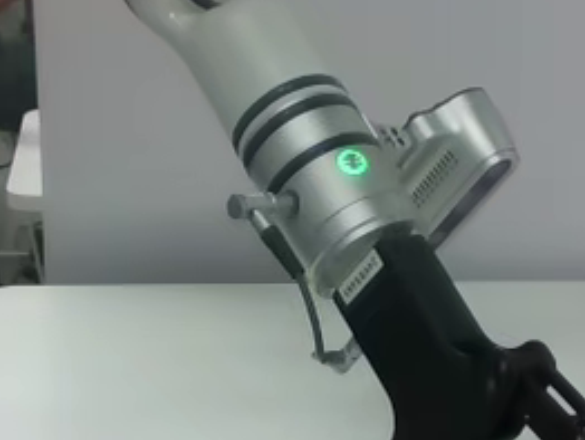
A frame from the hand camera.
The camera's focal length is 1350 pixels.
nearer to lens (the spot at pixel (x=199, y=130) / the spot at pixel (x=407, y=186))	The spot at pixel (x=407, y=186)
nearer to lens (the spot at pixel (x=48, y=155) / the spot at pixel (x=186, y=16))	The spot at pixel (x=186, y=16)
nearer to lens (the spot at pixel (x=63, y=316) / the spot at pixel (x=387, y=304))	The spot at pixel (x=387, y=304)
